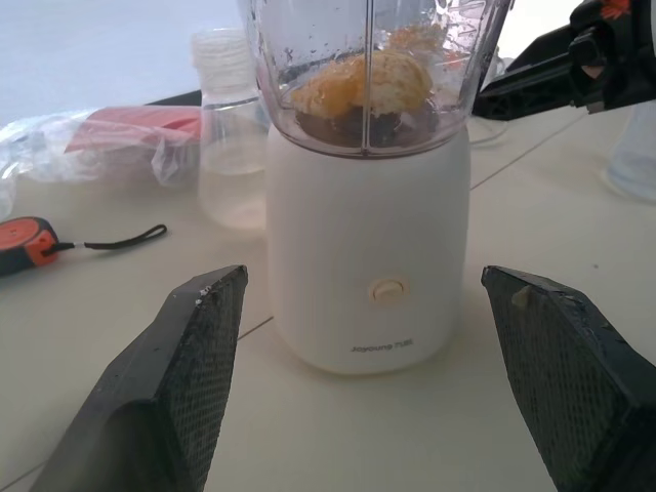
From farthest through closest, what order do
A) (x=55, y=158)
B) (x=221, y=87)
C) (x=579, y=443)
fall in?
(x=55, y=158) → (x=221, y=87) → (x=579, y=443)

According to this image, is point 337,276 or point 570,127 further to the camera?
point 570,127

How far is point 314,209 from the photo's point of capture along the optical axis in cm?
20.9

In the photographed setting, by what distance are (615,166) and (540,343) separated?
1.547 ft

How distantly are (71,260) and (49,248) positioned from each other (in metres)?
0.02

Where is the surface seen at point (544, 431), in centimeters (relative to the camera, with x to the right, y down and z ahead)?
(4.1, 3.4, 7.4)

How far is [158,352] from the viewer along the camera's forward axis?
6.1 cm

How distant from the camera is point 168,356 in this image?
6.0 cm

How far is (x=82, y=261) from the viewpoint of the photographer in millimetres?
370

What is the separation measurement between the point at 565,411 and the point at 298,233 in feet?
0.55

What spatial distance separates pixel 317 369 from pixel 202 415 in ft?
0.70

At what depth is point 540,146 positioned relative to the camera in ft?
1.64

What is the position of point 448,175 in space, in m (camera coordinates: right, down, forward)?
(0.062, -0.036, 0.204)

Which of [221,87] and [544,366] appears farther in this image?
[221,87]

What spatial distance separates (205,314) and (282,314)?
0.647 ft

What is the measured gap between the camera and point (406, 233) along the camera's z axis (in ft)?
0.68

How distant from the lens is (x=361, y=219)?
0.667 feet

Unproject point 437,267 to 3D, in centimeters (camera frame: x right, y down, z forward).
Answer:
(6.3, 1.2, 22.9)

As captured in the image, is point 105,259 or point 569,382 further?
point 105,259

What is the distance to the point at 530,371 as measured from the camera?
7.9 centimetres

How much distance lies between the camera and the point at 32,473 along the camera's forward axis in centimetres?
23.5

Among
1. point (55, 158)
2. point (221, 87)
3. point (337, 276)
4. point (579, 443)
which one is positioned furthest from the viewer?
point (55, 158)

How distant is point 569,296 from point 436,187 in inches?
5.28
